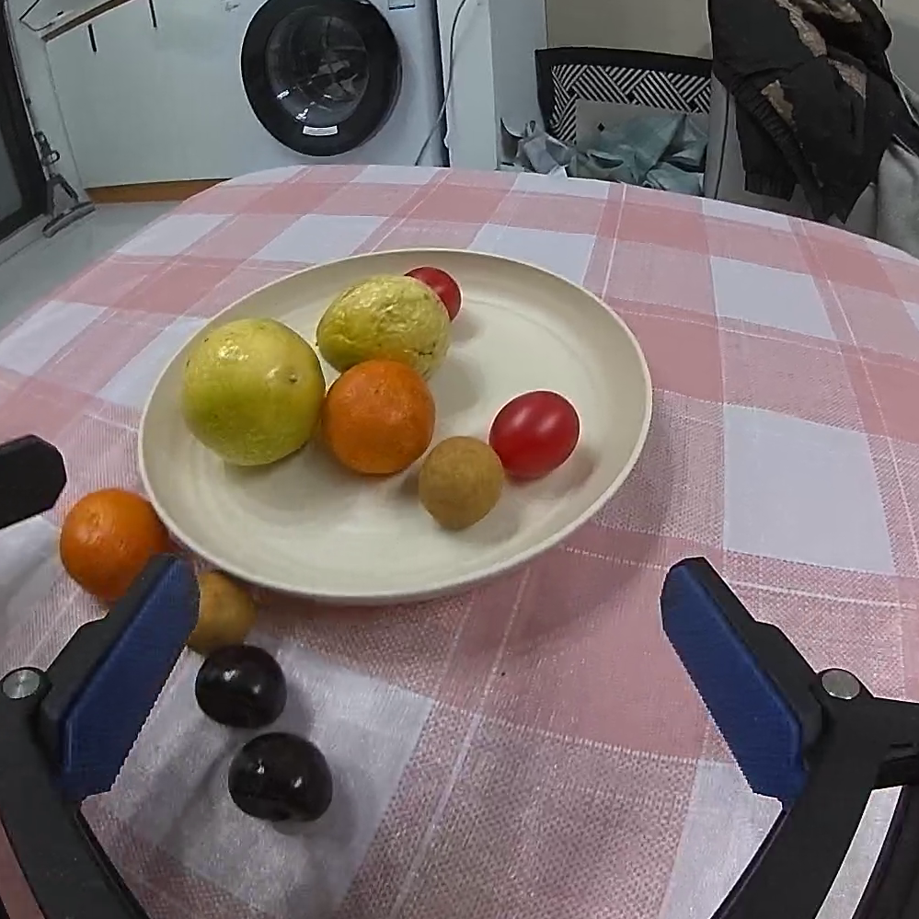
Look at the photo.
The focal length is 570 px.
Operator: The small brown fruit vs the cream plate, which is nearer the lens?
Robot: Going with the small brown fruit.
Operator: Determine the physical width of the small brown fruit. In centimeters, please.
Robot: About 2.8 cm across.
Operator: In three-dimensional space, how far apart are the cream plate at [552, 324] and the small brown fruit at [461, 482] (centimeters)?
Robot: That's roughly 11.0 cm.
